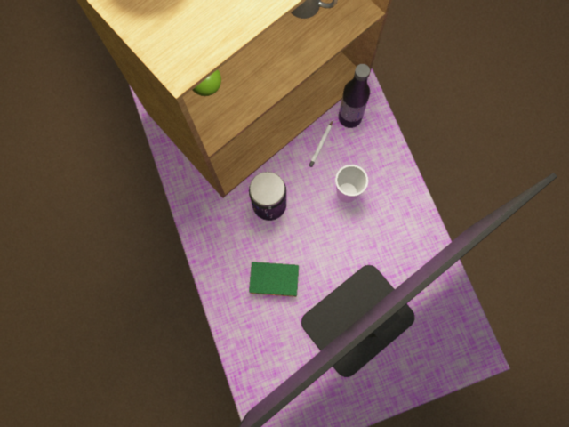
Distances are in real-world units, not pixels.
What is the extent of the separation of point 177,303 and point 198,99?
3.873 ft

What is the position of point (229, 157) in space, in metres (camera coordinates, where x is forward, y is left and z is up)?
(1.280, 0.133, 0.135)

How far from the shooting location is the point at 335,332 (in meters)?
1.179

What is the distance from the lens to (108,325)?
2017 mm

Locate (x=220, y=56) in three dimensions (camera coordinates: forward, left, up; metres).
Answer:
(0.761, 0.092, 0.227)

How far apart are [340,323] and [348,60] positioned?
65.8 cm

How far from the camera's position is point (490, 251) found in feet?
6.791

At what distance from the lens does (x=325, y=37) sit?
1061mm

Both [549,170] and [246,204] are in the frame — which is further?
[549,170]

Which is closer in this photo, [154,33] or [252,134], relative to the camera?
[154,33]

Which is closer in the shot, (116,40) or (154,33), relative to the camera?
(154,33)

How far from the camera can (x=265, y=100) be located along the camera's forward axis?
1.030 meters

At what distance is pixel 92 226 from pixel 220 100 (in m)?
1.286

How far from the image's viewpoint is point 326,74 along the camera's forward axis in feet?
4.366

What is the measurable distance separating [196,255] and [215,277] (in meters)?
0.069

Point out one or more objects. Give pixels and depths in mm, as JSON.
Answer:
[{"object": "bottle", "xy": [355, 98], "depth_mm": 1159}, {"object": "monitor", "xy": [360, 301], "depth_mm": 1194}]

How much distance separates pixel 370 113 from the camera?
1314 millimetres

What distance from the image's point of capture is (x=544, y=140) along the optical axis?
7.143 feet
